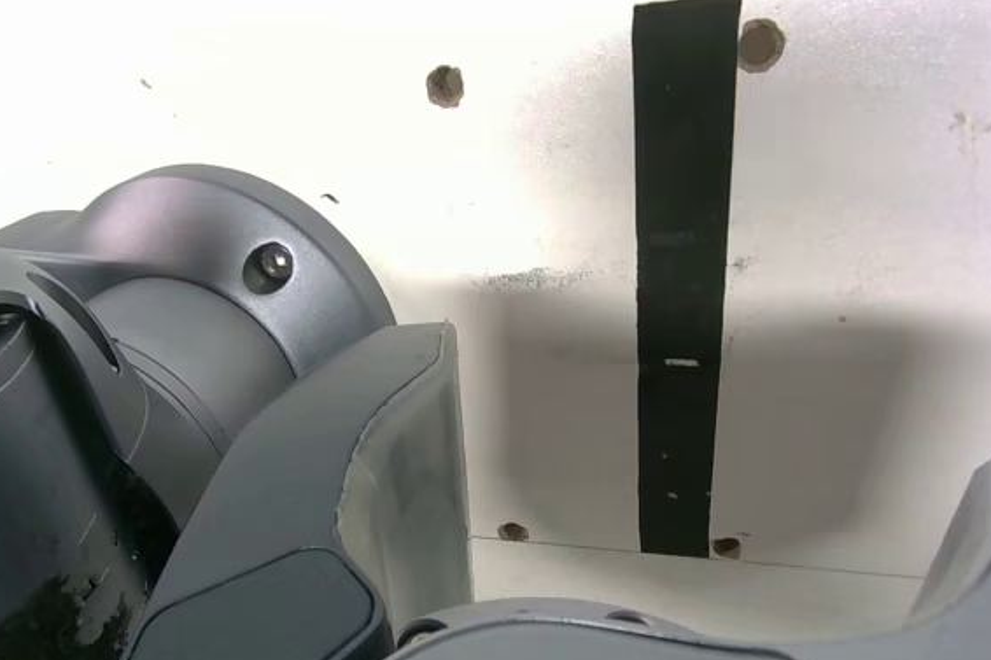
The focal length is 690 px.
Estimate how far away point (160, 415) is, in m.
0.14
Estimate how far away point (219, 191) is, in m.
0.17
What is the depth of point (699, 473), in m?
0.19
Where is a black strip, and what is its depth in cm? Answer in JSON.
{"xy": [681, 268], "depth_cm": 15.9}
